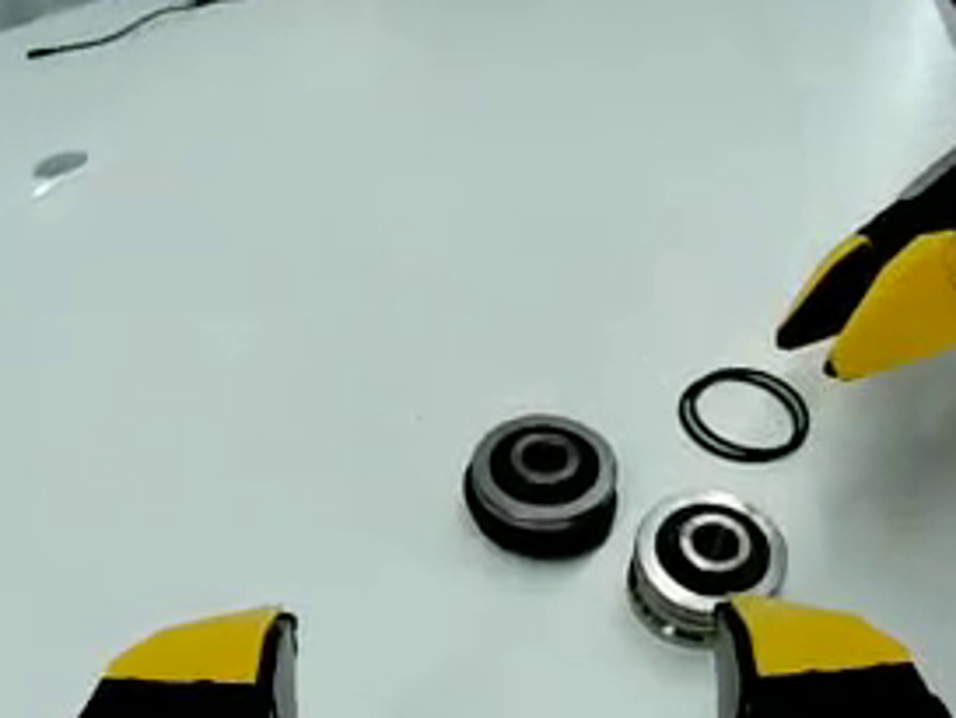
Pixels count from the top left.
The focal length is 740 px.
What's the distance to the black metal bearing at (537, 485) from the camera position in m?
0.198
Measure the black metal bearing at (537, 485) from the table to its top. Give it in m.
0.021
